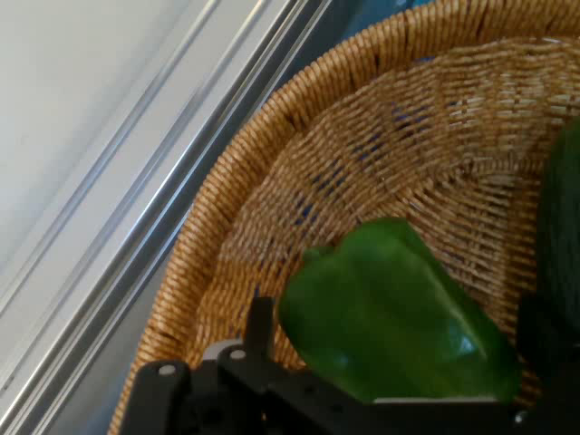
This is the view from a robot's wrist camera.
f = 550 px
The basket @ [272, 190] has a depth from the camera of 229 mm.
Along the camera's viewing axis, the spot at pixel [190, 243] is 202 mm out.
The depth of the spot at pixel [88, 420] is 375 mm.
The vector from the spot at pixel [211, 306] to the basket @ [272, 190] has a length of 54 mm.
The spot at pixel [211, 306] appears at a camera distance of 223 mm.
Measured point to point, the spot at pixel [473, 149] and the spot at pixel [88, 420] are 304 mm apart.
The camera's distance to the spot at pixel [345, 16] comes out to 364 mm.
